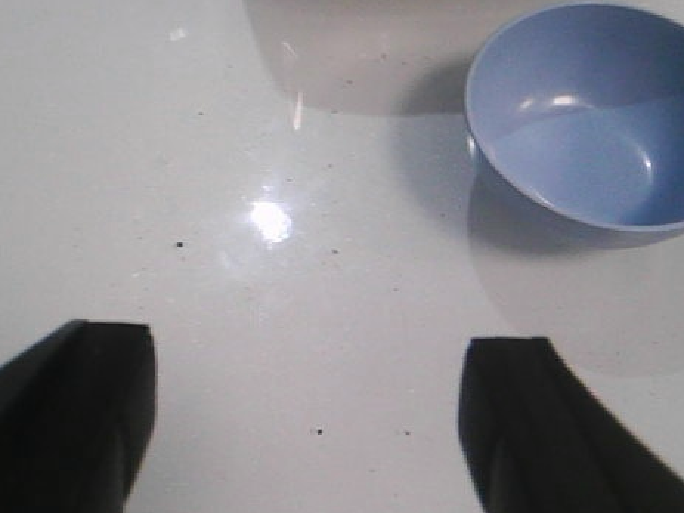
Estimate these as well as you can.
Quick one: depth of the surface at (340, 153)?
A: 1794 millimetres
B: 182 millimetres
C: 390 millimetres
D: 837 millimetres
C: 390 millimetres
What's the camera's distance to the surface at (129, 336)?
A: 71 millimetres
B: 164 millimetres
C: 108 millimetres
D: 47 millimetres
C: 108 millimetres
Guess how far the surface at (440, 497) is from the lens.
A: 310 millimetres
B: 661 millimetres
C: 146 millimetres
A: 310 millimetres
